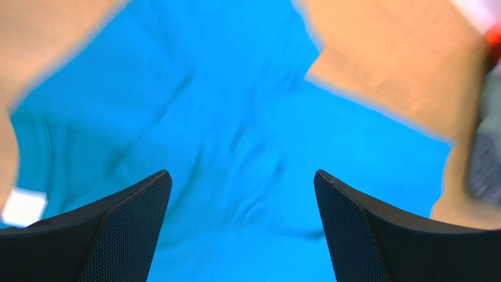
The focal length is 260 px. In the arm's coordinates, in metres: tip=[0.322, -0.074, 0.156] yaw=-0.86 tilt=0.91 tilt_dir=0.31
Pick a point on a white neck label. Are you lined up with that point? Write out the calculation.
White neck label: pixel (23, 206)
Spot straight below the gripper: (187, 155)
Error right in the image ≈ -0.143 m
Error up in the image ≈ -0.039 m
Image right, in the arm's axes = (cos(yaw), sin(yaw)) = (cos(-0.86), sin(-0.86)) = (0.652, -0.758)
Image up, in the arm's axes = (-sin(yaw), cos(yaw)) = (0.758, 0.652)
Move = error right · image right + error up · image up = -0.143 · (0.652, -0.758) + (-0.039) · (0.758, 0.652) = (-0.123, 0.083) m
Goal = tip + move = (0.322, -0.074) + (-0.123, 0.083) = (0.199, 0.009) m
Distance to move = √((-0.123)² + 0.083²) = 0.148 m
Lined up (within 0.02 m)? 0.148 ≥ 0.02, so no
